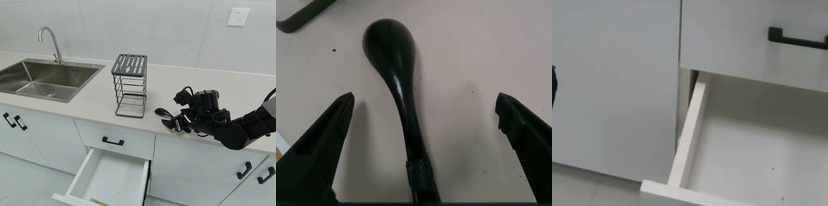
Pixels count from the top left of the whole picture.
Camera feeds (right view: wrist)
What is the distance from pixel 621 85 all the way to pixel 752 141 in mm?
287

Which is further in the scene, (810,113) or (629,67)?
(810,113)

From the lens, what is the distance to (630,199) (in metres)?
1.00

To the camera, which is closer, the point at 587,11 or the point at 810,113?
the point at 587,11

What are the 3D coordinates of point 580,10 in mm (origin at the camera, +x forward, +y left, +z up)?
(580, 179, 152)

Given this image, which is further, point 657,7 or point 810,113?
point 810,113

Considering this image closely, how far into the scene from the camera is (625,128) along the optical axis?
783 mm

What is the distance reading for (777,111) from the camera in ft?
2.60

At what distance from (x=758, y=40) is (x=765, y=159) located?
0.27 metres

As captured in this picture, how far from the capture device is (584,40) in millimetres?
624

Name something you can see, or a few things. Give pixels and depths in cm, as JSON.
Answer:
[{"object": "drawer", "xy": [772, 171], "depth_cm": 70.3}]

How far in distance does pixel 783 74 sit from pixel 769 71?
0.92 inches

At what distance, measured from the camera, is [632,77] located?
66.7cm

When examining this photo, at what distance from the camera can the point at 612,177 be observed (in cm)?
104.1

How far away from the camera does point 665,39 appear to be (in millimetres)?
591

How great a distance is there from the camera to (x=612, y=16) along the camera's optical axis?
57.5 cm

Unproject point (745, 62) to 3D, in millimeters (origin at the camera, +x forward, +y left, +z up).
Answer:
(595, -91, 66)

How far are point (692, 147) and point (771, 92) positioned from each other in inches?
11.48
